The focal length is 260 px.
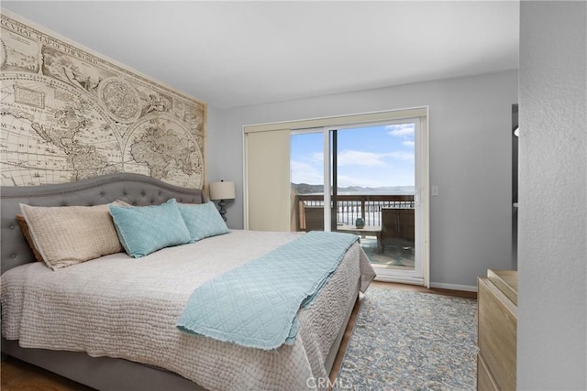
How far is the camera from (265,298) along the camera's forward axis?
1.09 meters

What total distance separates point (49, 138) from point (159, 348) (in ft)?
6.44

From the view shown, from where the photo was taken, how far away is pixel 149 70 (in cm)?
275

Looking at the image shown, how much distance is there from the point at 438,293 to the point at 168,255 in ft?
9.09

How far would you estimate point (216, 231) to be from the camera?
2779mm

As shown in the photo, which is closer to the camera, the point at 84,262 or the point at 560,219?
the point at 560,219

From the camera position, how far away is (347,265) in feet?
6.46

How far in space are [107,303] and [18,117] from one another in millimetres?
1645

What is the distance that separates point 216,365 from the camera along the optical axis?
40.6 inches

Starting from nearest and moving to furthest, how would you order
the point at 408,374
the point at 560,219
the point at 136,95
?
1. the point at 560,219
2. the point at 408,374
3. the point at 136,95

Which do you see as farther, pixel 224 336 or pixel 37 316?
pixel 37 316

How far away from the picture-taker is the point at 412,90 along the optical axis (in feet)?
10.2

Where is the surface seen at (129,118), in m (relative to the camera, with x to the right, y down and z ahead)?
(-1.68, -0.79, 2.68)

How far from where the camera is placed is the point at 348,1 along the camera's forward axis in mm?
1761

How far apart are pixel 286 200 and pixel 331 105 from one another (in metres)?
1.43

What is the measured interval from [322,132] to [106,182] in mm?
2552

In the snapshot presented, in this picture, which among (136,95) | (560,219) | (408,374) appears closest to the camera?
(560,219)

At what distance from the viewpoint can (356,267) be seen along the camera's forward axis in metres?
2.29

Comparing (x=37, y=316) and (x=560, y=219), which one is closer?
(x=560, y=219)

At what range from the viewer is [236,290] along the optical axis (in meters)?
1.16

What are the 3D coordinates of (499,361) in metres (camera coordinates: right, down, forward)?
(0.67, 0.54, 0.85)

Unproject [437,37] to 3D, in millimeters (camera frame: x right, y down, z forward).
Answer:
(1197, -1324, 2176)

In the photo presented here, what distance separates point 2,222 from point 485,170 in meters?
4.22
